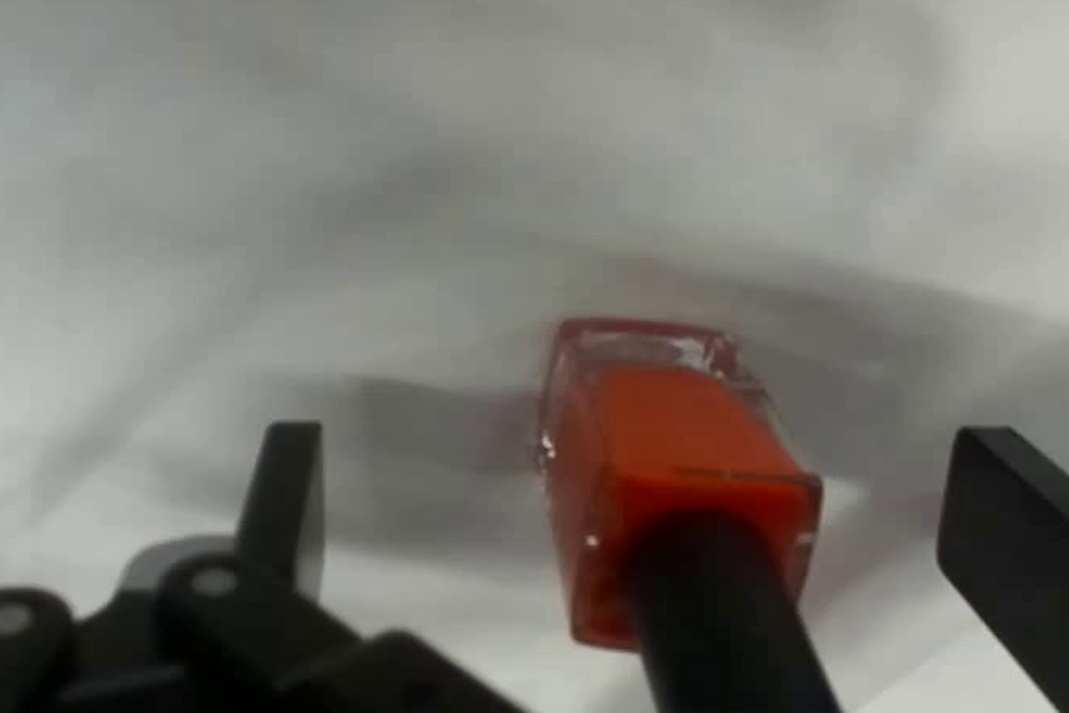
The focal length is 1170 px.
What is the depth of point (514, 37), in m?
0.153
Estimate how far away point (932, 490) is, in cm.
17.9
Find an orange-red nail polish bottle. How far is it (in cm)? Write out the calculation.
Position in the image: (692, 424)
Edges: (546, 495), (788, 449)
Apparent size = √((788 − 546)² + (495 − 449)²) = 246 px
Actual size ≈ 3.2 cm
Depth = focal length × actual size / apparent size = 1170 × 3.2 / 246 = 15.2 cm
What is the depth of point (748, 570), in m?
0.126
